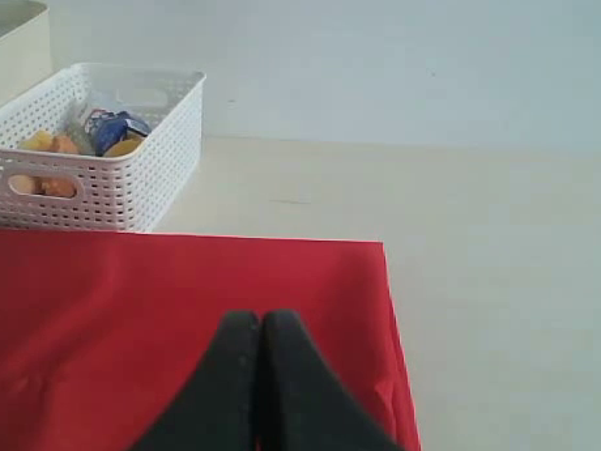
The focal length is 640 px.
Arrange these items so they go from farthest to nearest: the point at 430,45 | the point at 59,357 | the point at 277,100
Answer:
the point at 277,100
the point at 430,45
the point at 59,357

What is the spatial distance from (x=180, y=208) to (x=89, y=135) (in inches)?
4.59

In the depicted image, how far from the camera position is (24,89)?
57.0cm

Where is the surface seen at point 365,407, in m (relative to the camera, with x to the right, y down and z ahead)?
(0.033, 0.094, 0.347)

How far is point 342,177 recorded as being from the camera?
2.053 feet

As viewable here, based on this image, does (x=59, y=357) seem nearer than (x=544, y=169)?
Yes

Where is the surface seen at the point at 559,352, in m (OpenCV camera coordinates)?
(0.163, 0.079, 0.429)

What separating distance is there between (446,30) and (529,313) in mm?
290

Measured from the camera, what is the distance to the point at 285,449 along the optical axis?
77 mm

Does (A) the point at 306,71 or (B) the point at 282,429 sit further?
(A) the point at 306,71

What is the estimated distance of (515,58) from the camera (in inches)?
24.60

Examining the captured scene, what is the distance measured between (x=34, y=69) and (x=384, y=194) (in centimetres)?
34.9

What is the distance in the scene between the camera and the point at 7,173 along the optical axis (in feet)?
1.55

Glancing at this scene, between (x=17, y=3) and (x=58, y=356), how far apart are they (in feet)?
1.38

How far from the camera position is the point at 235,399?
8.7cm

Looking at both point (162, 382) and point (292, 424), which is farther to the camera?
point (162, 382)

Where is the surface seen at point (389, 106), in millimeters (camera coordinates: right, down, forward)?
(92, -123, 666)

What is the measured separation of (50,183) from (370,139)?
1.129 feet

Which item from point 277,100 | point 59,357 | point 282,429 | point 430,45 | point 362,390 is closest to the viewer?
point 282,429

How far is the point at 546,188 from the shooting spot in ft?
2.02

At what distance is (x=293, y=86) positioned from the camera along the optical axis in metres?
0.67

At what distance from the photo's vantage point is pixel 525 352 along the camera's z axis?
428 mm

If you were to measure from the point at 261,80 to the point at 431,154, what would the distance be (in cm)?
19.2
